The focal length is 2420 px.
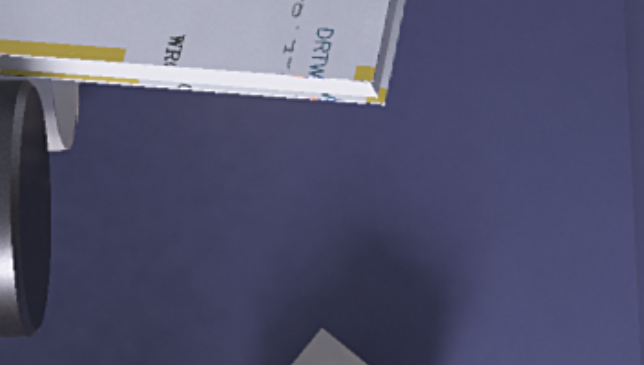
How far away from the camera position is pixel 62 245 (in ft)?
2.546

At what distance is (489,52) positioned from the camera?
784 mm

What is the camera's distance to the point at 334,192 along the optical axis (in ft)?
2.548

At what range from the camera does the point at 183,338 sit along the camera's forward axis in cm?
76.9

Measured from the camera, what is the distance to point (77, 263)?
2.542ft

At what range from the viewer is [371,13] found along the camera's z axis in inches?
24.34
